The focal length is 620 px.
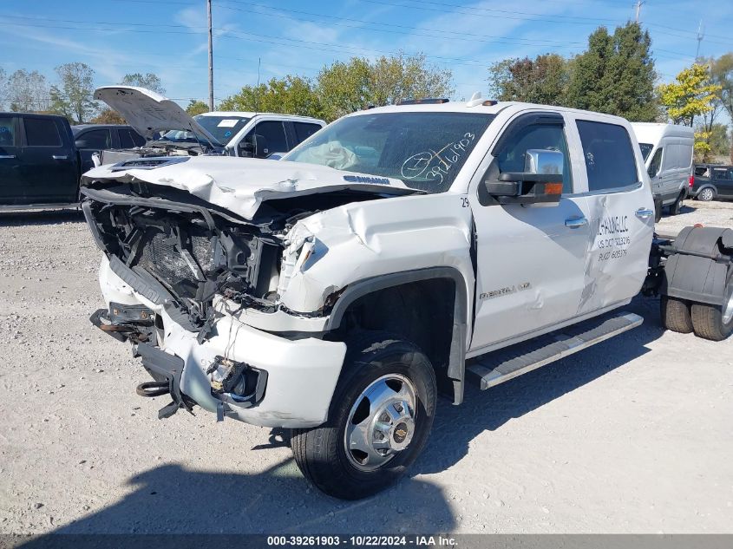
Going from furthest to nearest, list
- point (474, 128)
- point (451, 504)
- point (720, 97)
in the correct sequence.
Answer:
point (720, 97)
point (474, 128)
point (451, 504)

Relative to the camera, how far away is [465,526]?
3199mm

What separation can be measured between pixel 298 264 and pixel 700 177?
25.1 meters

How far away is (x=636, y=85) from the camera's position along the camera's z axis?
110 ft

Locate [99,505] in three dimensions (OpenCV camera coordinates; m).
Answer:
(-1.40, 1.21, 3.22)

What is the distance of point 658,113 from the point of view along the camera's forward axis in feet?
116

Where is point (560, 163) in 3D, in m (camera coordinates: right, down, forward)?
(1.17, -0.67, 3.71)

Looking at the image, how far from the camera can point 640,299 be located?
801 cm

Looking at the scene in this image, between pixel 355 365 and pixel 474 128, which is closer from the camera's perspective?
pixel 355 365

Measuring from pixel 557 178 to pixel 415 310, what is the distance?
117cm

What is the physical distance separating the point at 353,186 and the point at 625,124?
11.2 ft

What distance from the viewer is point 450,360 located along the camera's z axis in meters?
3.62

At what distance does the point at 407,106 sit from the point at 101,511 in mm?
3416

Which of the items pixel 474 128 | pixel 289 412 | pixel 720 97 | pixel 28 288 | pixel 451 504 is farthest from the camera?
pixel 720 97

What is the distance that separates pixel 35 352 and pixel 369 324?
10.4ft

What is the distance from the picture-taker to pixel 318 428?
3.04 m

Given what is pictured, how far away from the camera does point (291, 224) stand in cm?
300

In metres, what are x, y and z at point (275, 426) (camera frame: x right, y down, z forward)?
(-0.43, 0.72, 2.94)

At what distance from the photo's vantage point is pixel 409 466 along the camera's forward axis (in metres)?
3.52

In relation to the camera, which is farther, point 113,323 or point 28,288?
point 28,288

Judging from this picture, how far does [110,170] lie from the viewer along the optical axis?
12.0 ft

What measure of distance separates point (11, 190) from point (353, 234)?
10514 millimetres

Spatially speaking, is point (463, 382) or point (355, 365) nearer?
point (355, 365)
